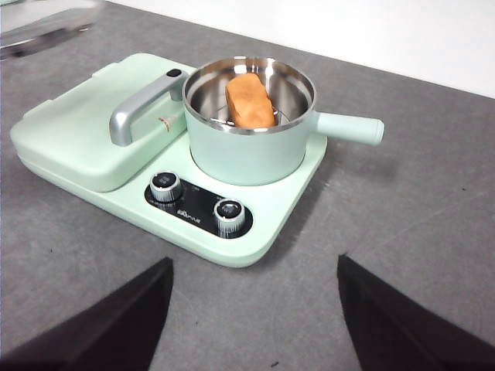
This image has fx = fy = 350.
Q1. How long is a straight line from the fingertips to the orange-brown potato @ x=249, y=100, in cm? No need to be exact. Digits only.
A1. 31

